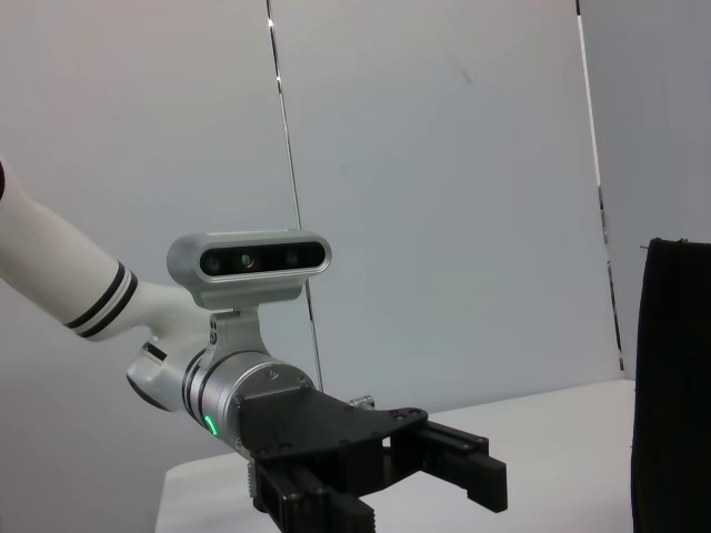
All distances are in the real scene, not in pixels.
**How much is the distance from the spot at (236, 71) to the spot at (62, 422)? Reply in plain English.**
That's roughly 47.0 centimetres.

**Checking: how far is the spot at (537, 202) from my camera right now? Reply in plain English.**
It's about 89.1 centimetres away.

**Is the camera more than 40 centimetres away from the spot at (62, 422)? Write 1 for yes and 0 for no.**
1

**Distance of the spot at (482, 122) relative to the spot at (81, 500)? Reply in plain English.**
Roughly 68.3 centimetres.

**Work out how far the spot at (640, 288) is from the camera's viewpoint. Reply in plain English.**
Around 85.6 centimetres.

